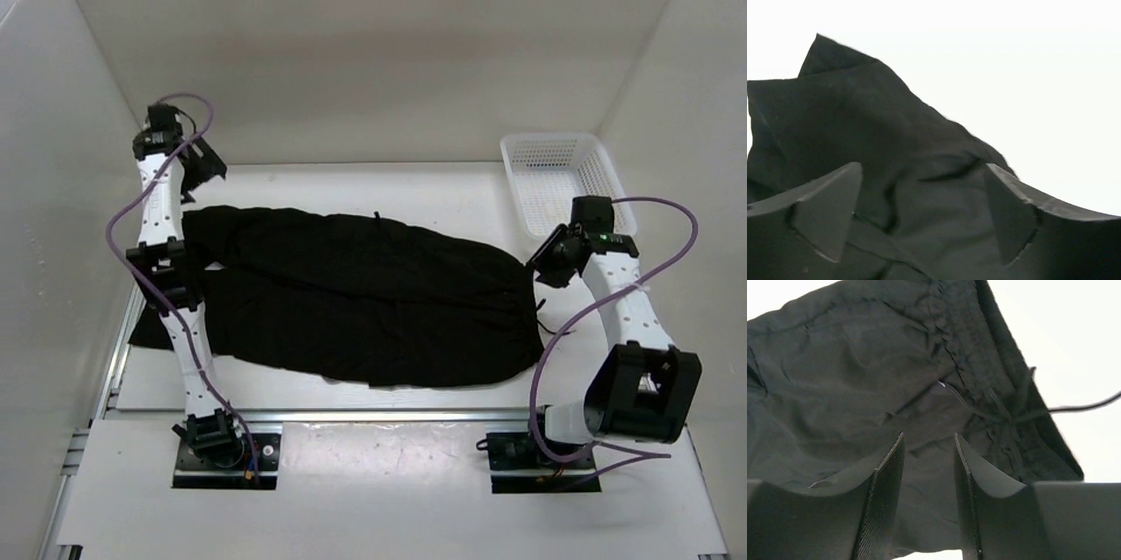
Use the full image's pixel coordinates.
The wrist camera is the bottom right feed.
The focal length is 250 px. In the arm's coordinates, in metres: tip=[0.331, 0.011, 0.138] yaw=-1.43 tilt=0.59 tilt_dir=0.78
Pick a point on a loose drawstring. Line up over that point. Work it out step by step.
Loose drawstring: at (1081, 408)
Going straight down, the gripper lands at: (972, 384)
Error right in the image ≈ 0.098 m
Error up in the image ≈ -0.019 m
Image right, in the arm's axes = (cos(yaw), sin(yaw)) = (cos(-1.43), sin(-1.43)) = (0.140, -0.990)
Image up, in the arm's axes = (-sin(yaw), cos(yaw)) = (0.990, 0.140)
Move = error right * image right + error up * image up = 0.098 * (0.140, -0.990) + (-0.019) * (0.990, 0.140) = (-0.005, -0.100) m
New position = tip + move = (0.331, 0.011) + (-0.005, -0.100) = (0.326, -0.089) m
Distance to move = sqrt((-0.005)^2 + (-0.100)^2) = 0.100 m
Lined up already (within 0.02 m)? 0.100 >= 0.02, so no
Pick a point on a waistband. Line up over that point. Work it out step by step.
Waistband: at (964, 327)
Going straight down, the gripper lands at: (972, 384)
Error right in the image ≈ -0.010 m
Error up in the image ≈ 0.051 m
Image right, in the arm's axes = (cos(yaw), sin(yaw)) = (cos(-1.43), sin(-1.43)) = (0.140, -0.990)
Image up, in the arm's axes = (-sin(yaw), cos(yaw)) = (0.990, 0.140)
Move = error right * image right + error up * image up = -0.010 * (0.140, -0.990) + 0.051 * (0.990, 0.140) = (0.049, 0.017) m
New position = tip + move = (0.331, 0.011) + (0.049, 0.017) = (0.380, 0.028) m
Distance to move = sqrt(0.049^2 + 0.017^2) = 0.052 m
Lined up already (within 0.02 m)? 0.052 >= 0.02, so no
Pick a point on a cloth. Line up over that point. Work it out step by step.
Cloth: at (861, 346)
Going straight down, the gripper lands at: (972, 384)
Error right in the image ≈ -0.115 m
Error up in the image ≈ 0.028 m
Image right, in the arm's axes = (cos(yaw), sin(yaw)) = (cos(-1.43), sin(-1.43)) = (0.140, -0.990)
Image up, in the arm's axes = (-sin(yaw), cos(yaw)) = (0.990, 0.140)
Move = error right * image right + error up * image up = -0.115 * (0.140, -0.990) + 0.028 * (0.990, 0.140) = (0.012, 0.118) m
New position = tip + move = (0.331, 0.011) + (0.012, 0.118) = (0.343, 0.129) m
Distance to move = sqrt(0.012^2 + 0.118^2) = 0.119 m
Lined up already (within 0.02 m)? 0.119 >= 0.02, so no
